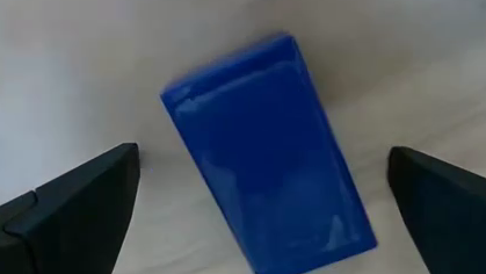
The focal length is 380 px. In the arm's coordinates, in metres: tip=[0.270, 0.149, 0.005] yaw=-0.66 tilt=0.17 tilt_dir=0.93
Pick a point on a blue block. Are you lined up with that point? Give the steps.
Blue block: at (268, 174)
Spot straight below the gripper: (264, 166)
Offset right in the picture: about 0.000 m
Offset up in the picture: about 0.005 m, ignoring height (the point only appears below the landing spot because of the viewpoint)
Picture right, in the arm's axes = (cos(yaw), sin(yaw)) = (cos(-0.66), sin(-0.66)) = (0.790, -0.613)
Picture up, in the arm's axes = (-sin(yaw), cos(yaw)) = (0.613, 0.790)
Move = offset right * picture right + offset up * picture up = 0.000 * (0.790, -0.613) + 0.005 * (0.613, 0.790) = (0.003, 0.004) m
New position = tip + move = (0.270, 0.149) + (0.003, 0.004) = (0.273, 0.153) m
Length of the move = sqrt(0.003^2 + 0.004^2) = 0.005 m
Lined up (within 0.02 m)? 0.005 < 0.02, so yes
